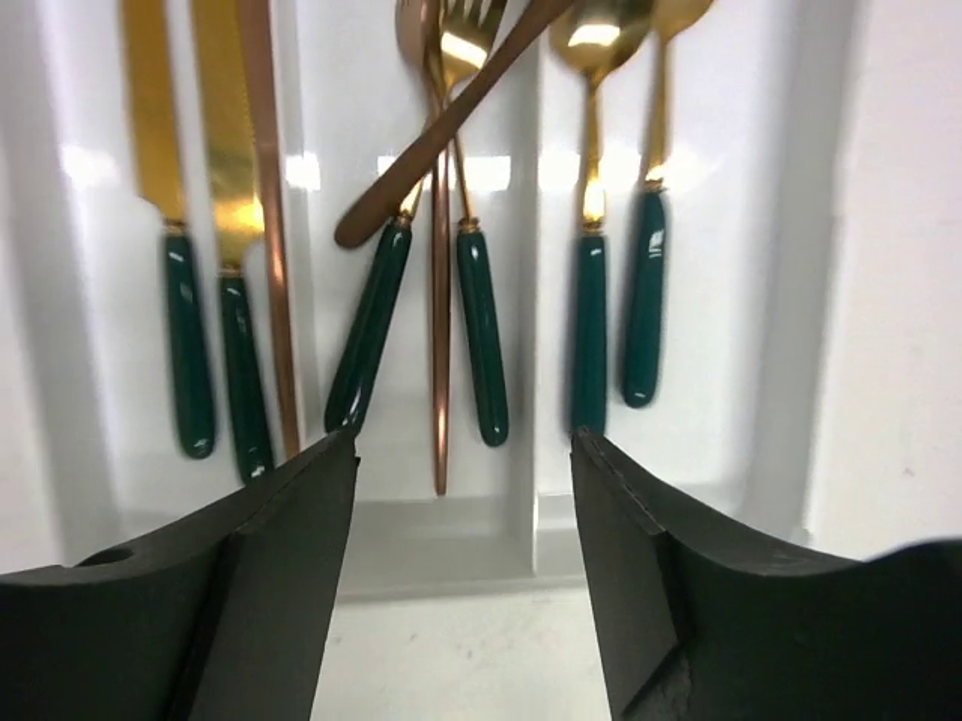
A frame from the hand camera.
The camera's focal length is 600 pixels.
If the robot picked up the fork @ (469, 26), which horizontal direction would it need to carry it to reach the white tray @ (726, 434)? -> right
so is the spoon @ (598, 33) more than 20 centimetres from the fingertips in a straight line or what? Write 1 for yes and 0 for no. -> 0
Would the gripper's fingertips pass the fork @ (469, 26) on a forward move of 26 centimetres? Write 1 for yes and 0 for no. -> 1
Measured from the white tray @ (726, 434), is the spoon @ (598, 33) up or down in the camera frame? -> up
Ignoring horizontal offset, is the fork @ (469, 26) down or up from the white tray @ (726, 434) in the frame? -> up
